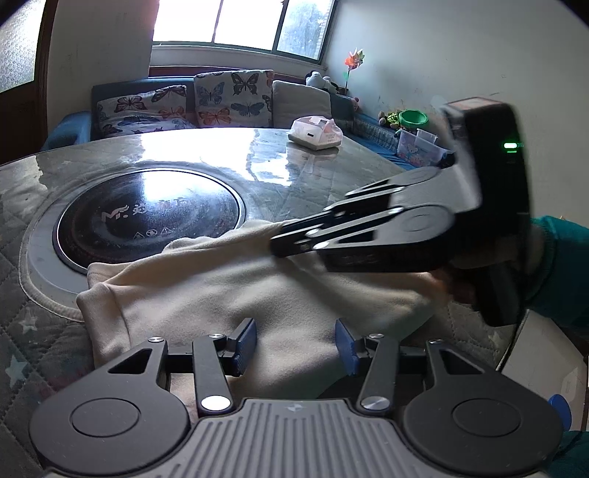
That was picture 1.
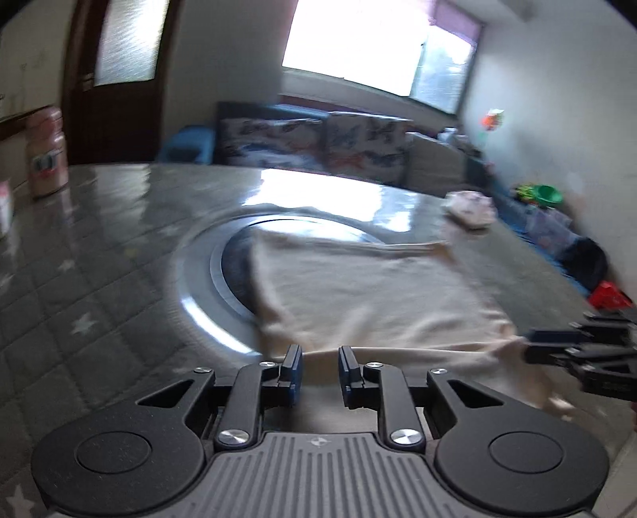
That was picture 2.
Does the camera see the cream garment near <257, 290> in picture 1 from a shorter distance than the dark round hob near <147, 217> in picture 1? Yes
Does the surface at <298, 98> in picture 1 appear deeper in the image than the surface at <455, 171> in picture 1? Yes
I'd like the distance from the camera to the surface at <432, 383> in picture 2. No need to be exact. 9 centimetres from the camera.
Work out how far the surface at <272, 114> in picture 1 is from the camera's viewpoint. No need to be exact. 191 centimetres.
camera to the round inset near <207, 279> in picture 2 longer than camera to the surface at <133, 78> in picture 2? No
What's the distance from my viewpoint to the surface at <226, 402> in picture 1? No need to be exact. Looks like 6 centimetres.
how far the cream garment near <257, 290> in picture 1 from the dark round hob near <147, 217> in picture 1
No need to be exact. roughly 18 centimetres
